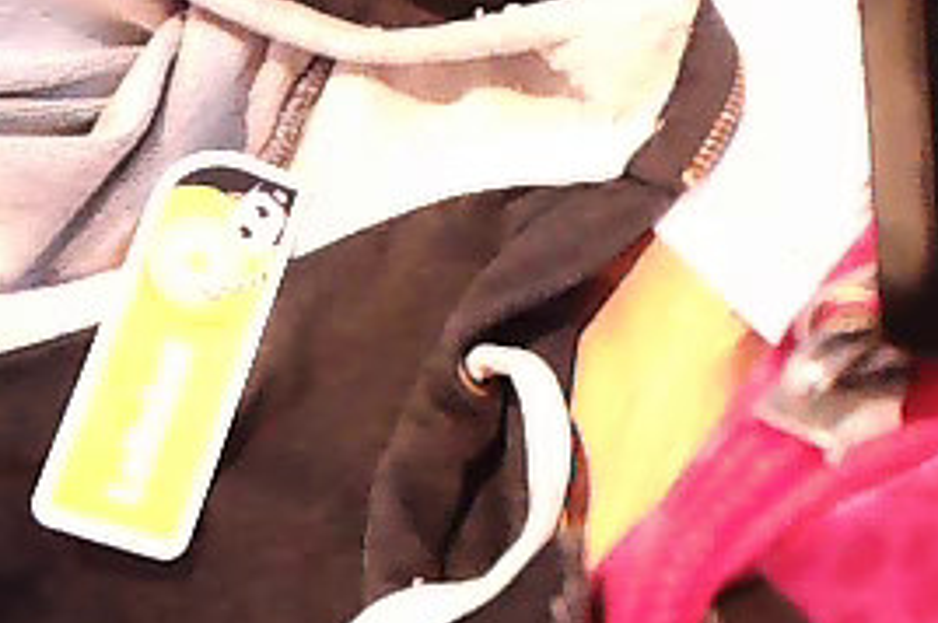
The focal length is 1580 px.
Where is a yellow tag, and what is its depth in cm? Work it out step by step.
Position in the image: (124, 481)
Edges: (104, 539), (243, 155)
Size in pixels = √((243 - 104)² + (539 - 155)²) = 408 px
Physical size ≈ 10.1 cm
Depth = focal length · physical size / size in pixels = 1580 · 10.1 / 408 = 39.1 cm
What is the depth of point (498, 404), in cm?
34.7
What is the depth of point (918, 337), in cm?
11.8
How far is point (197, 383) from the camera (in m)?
0.38
